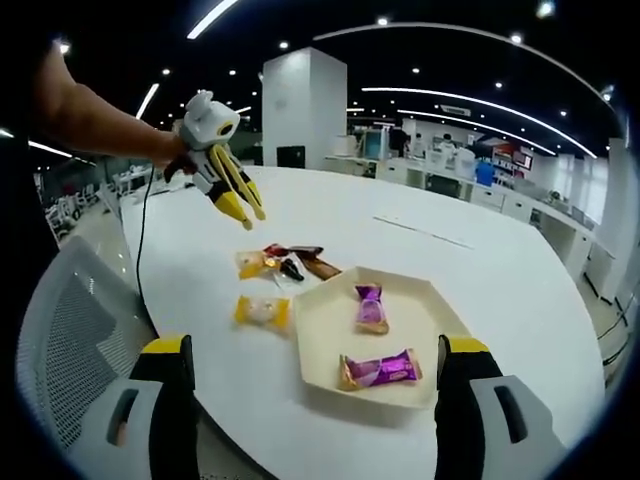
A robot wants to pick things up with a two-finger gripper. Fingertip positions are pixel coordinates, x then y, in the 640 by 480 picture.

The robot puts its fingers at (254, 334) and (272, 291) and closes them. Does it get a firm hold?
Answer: Yes

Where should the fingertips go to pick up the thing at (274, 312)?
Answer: [[256, 329], [267, 295]]

